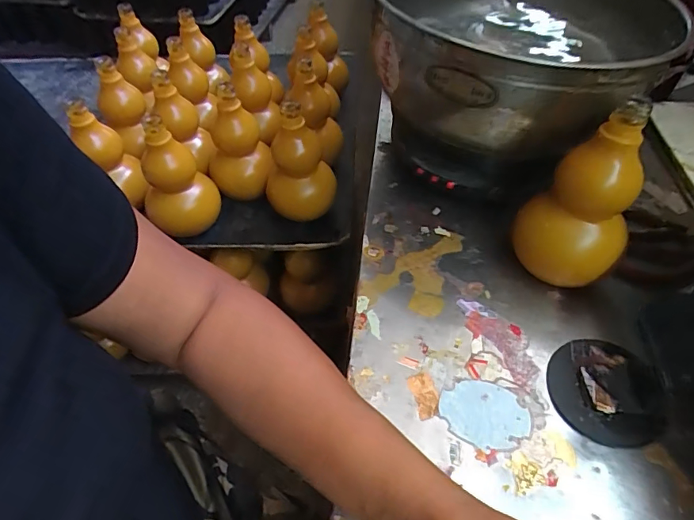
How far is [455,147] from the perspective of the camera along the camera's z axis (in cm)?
46.6

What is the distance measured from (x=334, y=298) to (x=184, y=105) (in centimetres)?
35.7

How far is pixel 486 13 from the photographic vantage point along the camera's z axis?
500 millimetres

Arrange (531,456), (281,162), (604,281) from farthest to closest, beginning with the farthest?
(281,162) → (604,281) → (531,456)

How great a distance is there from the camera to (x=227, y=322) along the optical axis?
32.2 cm

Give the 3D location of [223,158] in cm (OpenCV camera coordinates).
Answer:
(-18.3, -15.0, 68.5)

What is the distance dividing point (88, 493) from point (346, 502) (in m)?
0.13

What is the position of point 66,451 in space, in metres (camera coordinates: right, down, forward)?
(-0.123, 0.084, 0.203)

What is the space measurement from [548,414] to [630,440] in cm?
6.1

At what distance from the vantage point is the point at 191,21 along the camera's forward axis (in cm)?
75.1

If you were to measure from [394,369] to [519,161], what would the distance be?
24.5cm

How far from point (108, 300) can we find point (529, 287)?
0.37 meters

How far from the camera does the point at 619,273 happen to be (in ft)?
1.49

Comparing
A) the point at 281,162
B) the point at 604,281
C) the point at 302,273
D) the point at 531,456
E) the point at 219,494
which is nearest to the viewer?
the point at 531,456

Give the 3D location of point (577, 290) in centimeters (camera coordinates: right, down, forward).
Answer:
(22.1, 2.9, 44.3)

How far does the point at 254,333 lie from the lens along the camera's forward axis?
0.32 meters

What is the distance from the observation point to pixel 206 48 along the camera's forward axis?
0.80 metres

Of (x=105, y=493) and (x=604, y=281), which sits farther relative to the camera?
(x=604, y=281)

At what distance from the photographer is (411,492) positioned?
0.766ft

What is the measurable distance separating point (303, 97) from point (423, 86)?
0.895 feet

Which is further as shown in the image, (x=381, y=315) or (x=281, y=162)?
(x=281, y=162)

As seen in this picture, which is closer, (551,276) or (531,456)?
(531,456)

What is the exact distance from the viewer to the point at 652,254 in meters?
0.50
